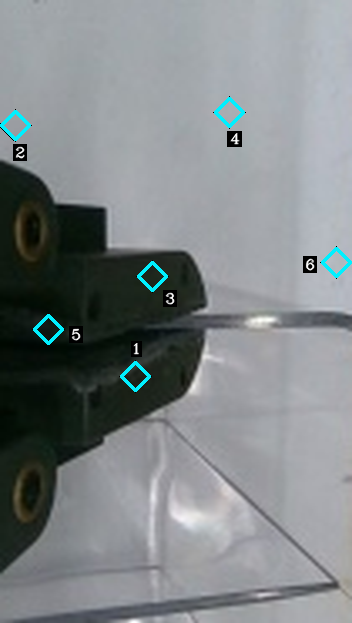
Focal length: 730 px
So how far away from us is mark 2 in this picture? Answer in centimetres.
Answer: ~18.7 centimetres.
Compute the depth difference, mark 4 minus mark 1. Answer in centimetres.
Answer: ~11.6 centimetres.
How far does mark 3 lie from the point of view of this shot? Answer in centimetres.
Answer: ~10.1 centimetres.
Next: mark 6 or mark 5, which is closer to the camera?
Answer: Mark 5.
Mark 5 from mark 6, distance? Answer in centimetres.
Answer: ~16.2 centimetres.
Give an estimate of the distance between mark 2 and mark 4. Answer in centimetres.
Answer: ~6.3 centimetres.
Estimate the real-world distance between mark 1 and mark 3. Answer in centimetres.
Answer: ~1.5 centimetres.
